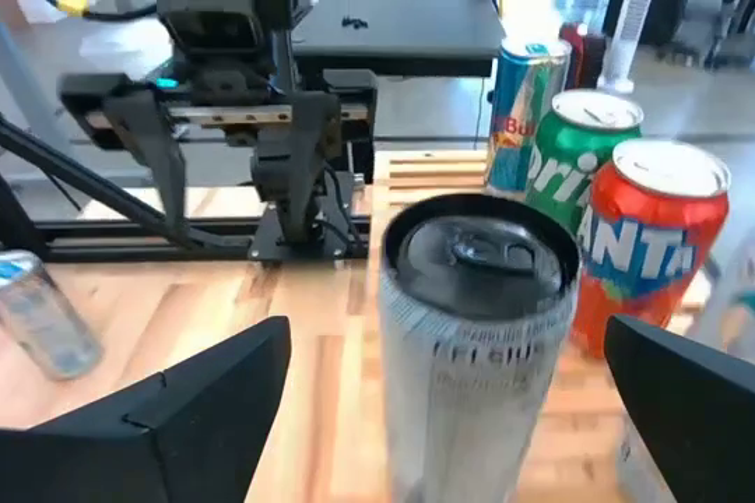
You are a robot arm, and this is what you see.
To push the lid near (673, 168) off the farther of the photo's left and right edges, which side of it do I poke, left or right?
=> right
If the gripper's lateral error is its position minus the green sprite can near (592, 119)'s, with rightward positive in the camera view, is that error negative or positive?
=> negative
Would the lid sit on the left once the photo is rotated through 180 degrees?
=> yes
